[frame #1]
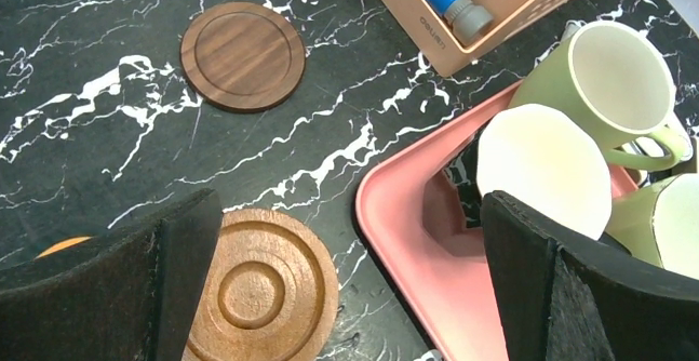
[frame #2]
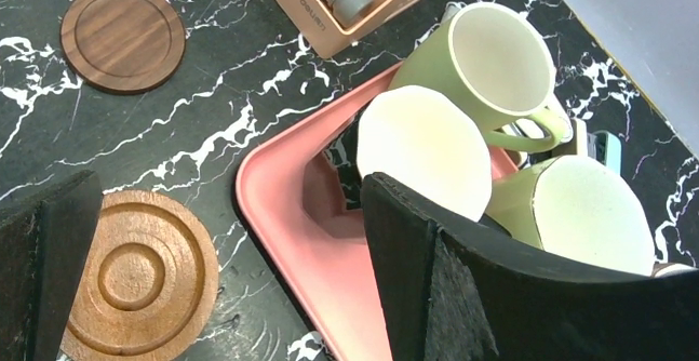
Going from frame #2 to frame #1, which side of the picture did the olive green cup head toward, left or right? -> right
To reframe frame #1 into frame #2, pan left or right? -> right
